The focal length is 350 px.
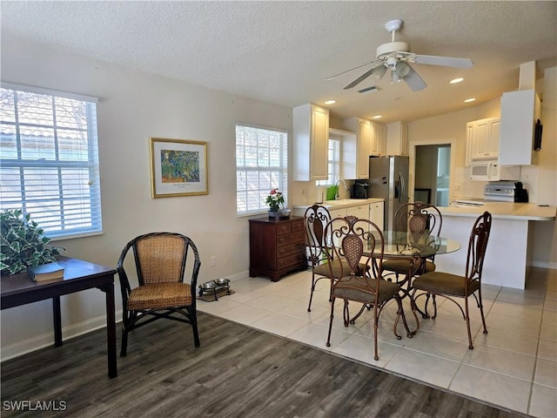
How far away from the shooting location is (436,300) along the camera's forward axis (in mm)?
3746

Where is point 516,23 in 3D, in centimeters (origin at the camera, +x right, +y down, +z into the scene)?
(213, -165, 312)

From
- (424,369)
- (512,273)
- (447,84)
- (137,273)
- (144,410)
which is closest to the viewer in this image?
(144,410)

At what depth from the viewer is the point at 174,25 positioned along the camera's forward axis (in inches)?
103

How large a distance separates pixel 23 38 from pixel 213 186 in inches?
85.7

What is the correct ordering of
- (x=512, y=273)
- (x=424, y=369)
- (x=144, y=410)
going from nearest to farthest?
(x=144, y=410) → (x=424, y=369) → (x=512, y=273)

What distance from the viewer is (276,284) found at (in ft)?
14.4

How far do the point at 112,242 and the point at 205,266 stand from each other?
1220 mm

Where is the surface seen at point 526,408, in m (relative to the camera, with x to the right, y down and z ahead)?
(1.43, 1.15, 2.01)

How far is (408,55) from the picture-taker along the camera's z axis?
2.74m

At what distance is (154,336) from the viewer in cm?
296

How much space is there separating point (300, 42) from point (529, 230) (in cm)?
345

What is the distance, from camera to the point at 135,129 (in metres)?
3.31

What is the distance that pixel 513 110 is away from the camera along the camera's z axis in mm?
4312

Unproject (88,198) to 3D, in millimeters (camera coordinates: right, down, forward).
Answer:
(-1638, -94, 3008)

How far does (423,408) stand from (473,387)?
1.42 feet

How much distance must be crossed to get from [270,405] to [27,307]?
2002 mm

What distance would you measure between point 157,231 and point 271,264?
1570 millimetres

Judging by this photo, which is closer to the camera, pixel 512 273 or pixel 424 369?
pixel 424 369

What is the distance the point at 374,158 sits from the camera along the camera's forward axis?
707 cm

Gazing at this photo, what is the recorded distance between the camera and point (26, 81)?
2586 mm

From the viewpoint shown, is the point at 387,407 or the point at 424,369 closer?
the point at 387,407

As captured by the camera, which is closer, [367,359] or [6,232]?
[6,232]
